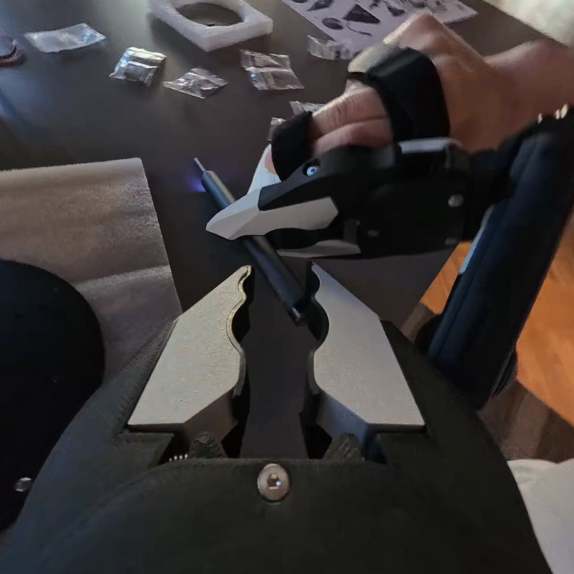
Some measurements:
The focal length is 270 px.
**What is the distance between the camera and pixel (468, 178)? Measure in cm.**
11 centimeters.

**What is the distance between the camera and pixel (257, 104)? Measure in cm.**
31 centimeters.

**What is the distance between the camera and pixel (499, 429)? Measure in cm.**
129 centimeters.

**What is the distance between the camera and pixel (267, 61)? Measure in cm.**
35 centimeters.

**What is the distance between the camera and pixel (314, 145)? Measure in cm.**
14 centimeters.

